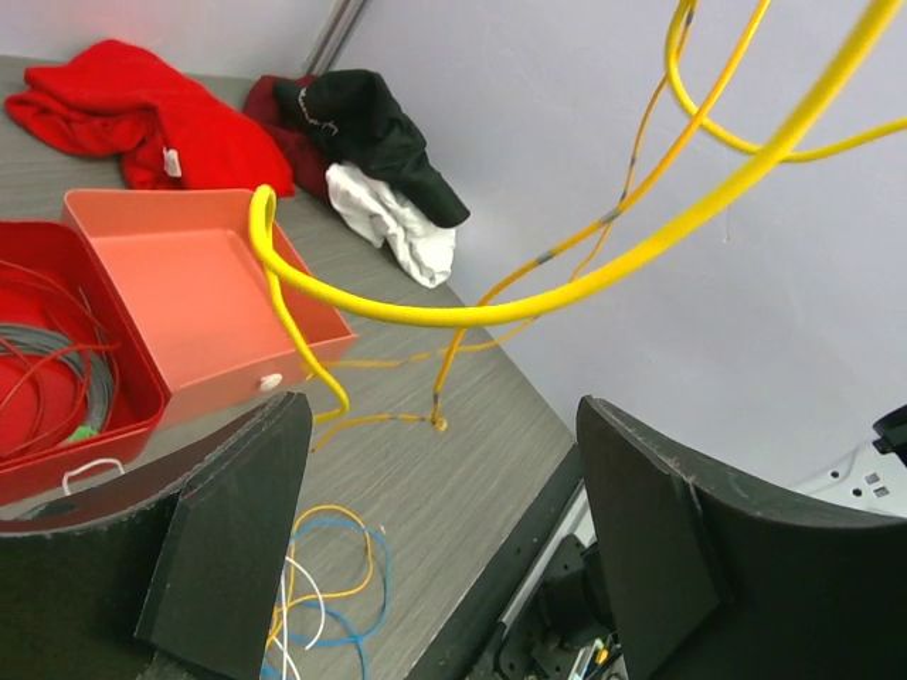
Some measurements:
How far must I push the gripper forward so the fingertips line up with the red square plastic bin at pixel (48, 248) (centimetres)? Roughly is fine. 25 cm.
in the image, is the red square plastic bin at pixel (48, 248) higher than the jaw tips Yes.
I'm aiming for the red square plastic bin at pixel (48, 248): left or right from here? Left.
